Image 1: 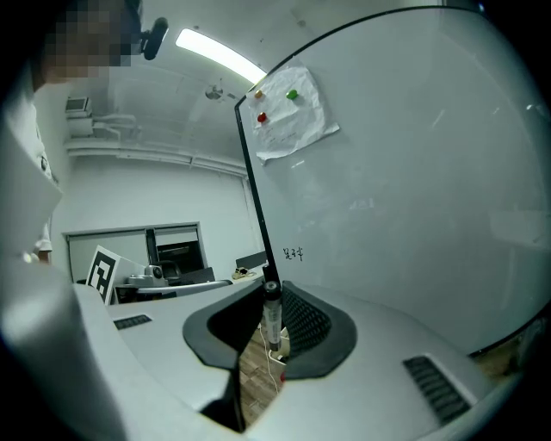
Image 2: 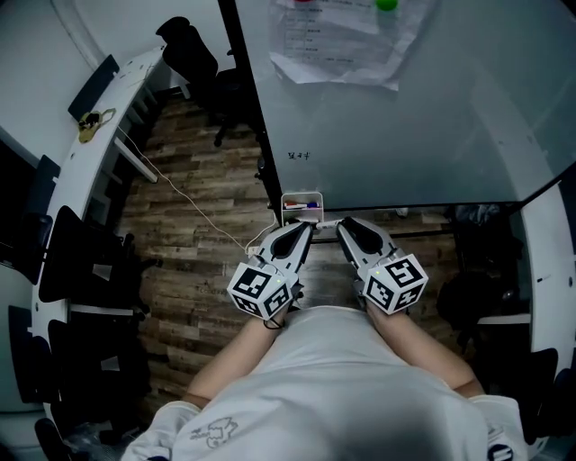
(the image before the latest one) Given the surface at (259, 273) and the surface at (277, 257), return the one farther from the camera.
the surface at (259, 273)
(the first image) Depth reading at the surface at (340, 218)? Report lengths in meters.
~0.22 m
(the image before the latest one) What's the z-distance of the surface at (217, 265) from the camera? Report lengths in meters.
~1.99 m
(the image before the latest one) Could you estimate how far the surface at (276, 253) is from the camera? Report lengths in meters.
~0.31 m
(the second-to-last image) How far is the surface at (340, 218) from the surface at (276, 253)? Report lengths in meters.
~0.17 m
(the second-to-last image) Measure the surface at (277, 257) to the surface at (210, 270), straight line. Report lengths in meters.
~1.91 m
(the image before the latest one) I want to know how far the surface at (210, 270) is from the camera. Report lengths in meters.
~1.79 m
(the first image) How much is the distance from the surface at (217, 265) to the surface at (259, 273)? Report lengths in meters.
~0.73 m
